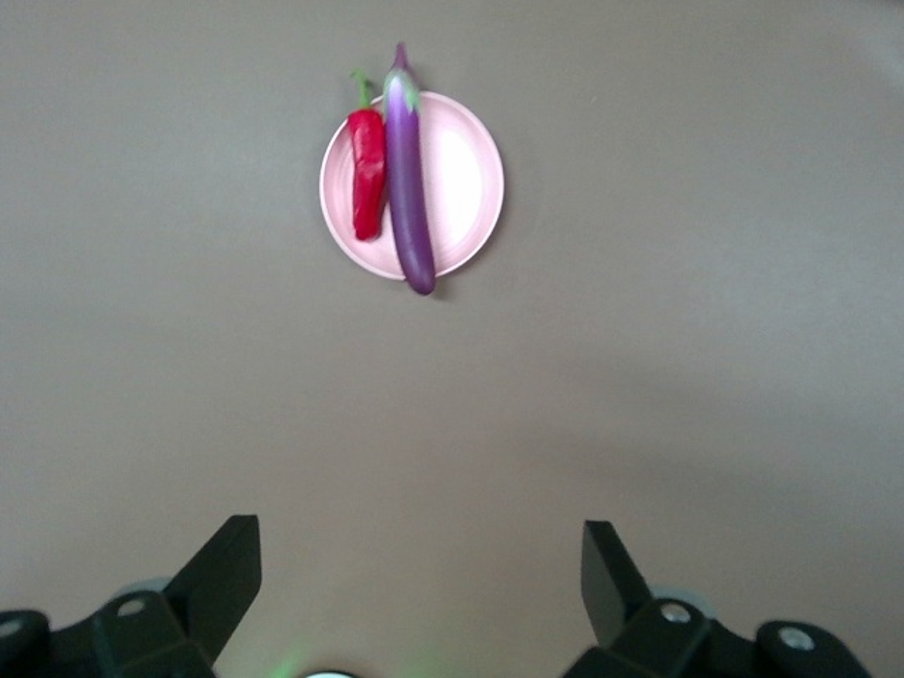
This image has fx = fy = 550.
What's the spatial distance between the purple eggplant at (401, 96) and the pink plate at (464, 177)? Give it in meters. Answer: 0.107 metres
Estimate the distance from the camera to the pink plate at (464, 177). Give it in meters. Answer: 0.601 metres
